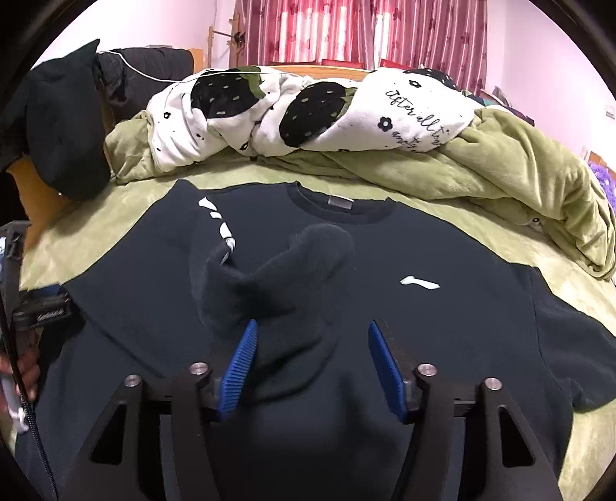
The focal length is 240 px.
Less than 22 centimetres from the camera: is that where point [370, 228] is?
no
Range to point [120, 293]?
19.3 centimetres.
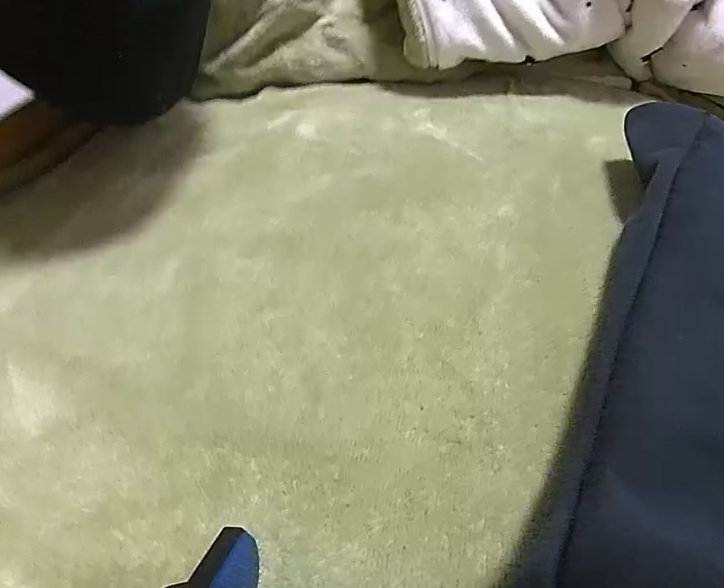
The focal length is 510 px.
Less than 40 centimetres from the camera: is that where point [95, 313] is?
yes
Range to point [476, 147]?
27.6 centimetres.
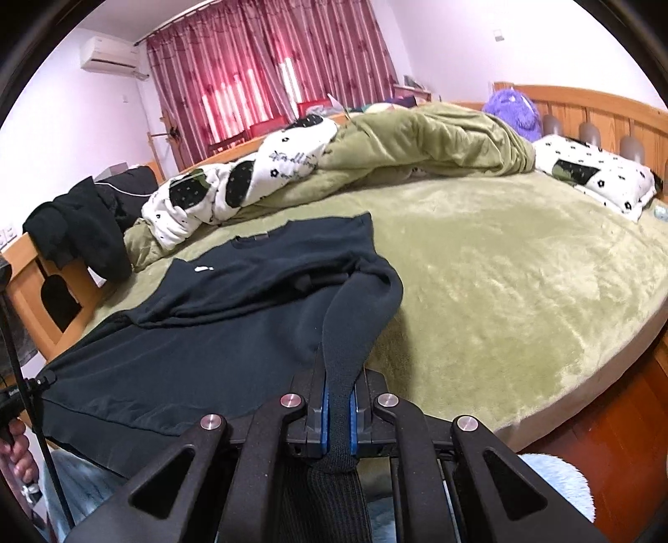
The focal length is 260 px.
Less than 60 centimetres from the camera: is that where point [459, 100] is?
no
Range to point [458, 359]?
23.7 centimetres.
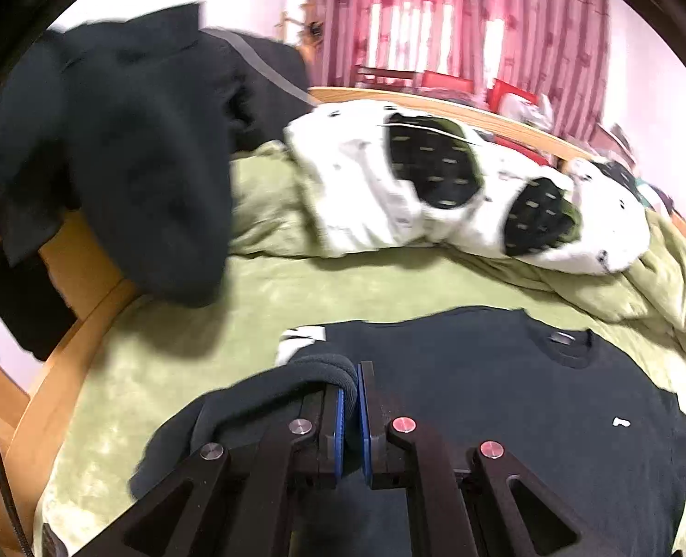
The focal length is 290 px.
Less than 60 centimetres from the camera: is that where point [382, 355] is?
yes
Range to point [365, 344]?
32.1 centimetres.
